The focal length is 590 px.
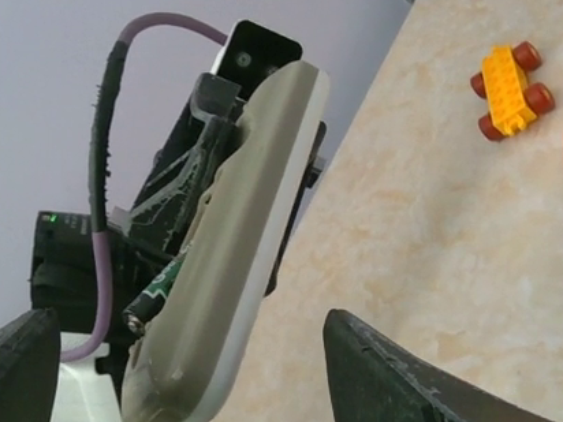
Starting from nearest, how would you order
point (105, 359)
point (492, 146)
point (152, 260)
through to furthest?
point (152, 260) < point (105, 359) < point (492, 146)

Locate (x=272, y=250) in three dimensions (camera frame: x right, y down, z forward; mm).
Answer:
(-3, 11, 159)

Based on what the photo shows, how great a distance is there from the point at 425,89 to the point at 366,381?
67.6 cm

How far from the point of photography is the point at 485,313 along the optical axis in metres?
0.516

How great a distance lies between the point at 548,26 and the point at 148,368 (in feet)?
2.033

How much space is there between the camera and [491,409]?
0.089 metres

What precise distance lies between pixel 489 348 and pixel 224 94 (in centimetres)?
32.9

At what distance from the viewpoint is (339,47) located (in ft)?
2.944

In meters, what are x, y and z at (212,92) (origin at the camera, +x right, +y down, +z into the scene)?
(-0.034, -0.057, 0.287)

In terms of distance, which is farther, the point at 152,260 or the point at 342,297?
the point at 342,297

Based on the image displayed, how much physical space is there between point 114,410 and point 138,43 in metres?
0.529

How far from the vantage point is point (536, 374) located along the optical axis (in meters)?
0.455

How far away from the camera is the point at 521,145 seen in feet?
1.913

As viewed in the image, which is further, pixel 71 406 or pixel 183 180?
pixel 71 406

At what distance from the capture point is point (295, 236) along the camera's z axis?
811mm

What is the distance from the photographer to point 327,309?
0.682 meters

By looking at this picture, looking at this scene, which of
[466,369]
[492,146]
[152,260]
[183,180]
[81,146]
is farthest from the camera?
[81,146]

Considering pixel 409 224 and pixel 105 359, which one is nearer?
pixel 105 359

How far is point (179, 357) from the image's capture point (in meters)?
0.134

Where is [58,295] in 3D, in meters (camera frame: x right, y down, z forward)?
(-0.127, 0.048, 0.321)

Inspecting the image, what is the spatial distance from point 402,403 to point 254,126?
0.378ft

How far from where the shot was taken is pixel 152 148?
776 mm

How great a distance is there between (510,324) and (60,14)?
59.8 centimetres
